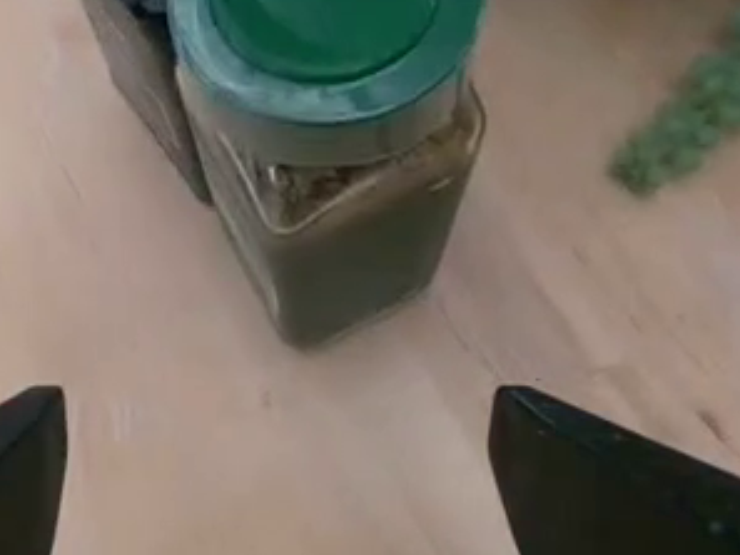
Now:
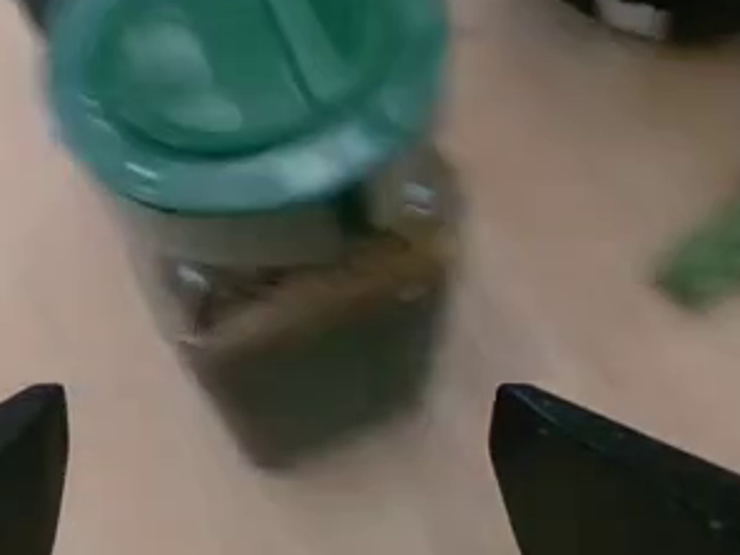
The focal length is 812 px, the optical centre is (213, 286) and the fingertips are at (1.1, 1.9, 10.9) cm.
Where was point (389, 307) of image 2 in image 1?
[425, 195]
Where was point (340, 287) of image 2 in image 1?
[391, 181]
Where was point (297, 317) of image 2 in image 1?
[359, 207]
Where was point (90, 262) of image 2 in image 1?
[117, 180]
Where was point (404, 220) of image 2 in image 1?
[442, 127]
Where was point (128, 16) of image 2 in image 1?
out of view
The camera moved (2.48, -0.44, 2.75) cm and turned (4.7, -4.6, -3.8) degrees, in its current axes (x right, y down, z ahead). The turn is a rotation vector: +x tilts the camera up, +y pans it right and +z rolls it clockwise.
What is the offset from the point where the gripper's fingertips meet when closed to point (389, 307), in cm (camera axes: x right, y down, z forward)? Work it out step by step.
Match in image 1: (425, 195)
Lens distortion: small
Without the rotation = (425, 195) rotated by (-4.7, 4.6, 3.8) degrees = (498, 277)
Parallax in x = 498 - 389 = 109 px
Pixels from centre = 498 - 213 = 285 px
Depth = (focal length × move right - pixels from centre × move ahead) / parallax = (812 × 2.48 - 285 × 2.75) / 109 = (2013.76 - 783.75) / 109 = 1230.01 / 109 = 11.3 cm
Right of the camera = (x - centre x) × depth / focal length = (389 - 213) × 11.3 / 812 = 2.4 cm
Down from the camera = (y - centre y) × depth / focal length = (307 - 286) × 11.3 / 812 = 0.3 cm
From the fingertips = (right, down, depth) - fingertips = (2.4, 0.3, 11.3) - (1.1, 1.9, 10.9) = (1.3, -1.6, 0.4) cm
Between the fingers? maybe
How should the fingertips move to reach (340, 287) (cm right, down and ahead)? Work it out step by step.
Match in image 1: (391, 181)
Lens distortion: small
Without the rotation = (391, 181) rotated by (-4.7, 4.6, 3.8) degrees = (464, 261)
Parallax in x = 464 - 340 = 124 px
Pixels from centre = 464 - 213 = 251 px
Depth = (focal length × move right - pixels from centre × move ahead) / parallax = (812 × 2.48 - 251 × 2.75) / 124 = (2013.76 - 690.25) / 124 = 1323.51 / 124 = 10.7 cm
Right of the camera = (x - centre x) × depth / focal length = (340 - 213) × 10.7 / 812 = 1.7 cm
Down from the camera = (y - centre y) × depth / focal length = (287 - 286) × 10.7 / 812 = 0.0 cm
From the fingertips = (right, down, depth) - fingertips = (1.7, 0.0, 10.7) - (1.1, 1.9, 10.9) = (0.6, -1.9, -0.2) cm
Between the fingers? no
